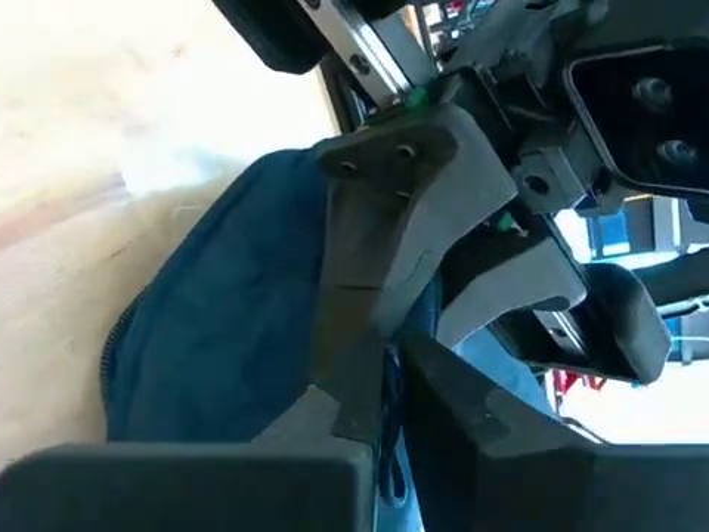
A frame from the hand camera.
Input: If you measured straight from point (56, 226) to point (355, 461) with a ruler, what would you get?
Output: 161 mm
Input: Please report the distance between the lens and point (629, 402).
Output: 3488 mm
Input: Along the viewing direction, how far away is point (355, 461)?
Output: 35 mm
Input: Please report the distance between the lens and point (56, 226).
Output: 159 mm
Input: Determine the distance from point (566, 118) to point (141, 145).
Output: 163 mm
